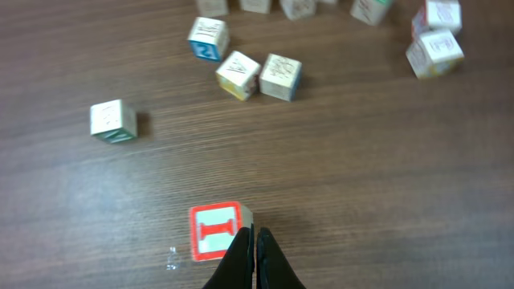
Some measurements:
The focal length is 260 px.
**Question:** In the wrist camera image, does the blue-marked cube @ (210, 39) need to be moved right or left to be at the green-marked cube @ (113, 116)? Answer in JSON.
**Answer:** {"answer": "left"}

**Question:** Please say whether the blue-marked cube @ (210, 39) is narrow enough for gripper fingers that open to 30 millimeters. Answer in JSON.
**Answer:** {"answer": false}

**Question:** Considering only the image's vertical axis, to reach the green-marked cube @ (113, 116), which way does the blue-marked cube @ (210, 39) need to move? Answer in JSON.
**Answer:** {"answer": "down"}

